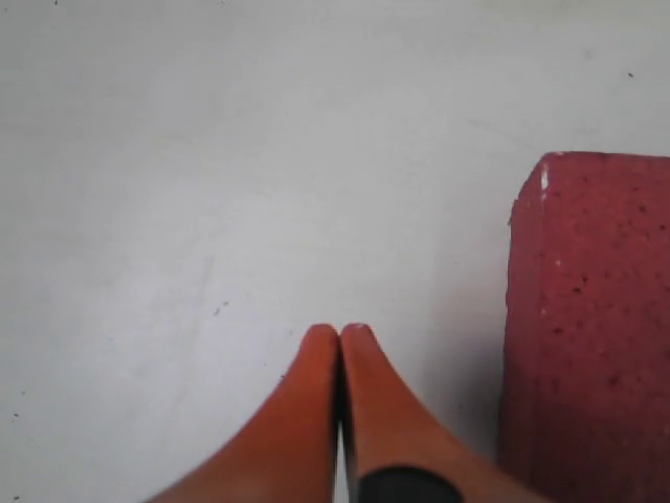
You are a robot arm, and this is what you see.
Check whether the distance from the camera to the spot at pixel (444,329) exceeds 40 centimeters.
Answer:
no
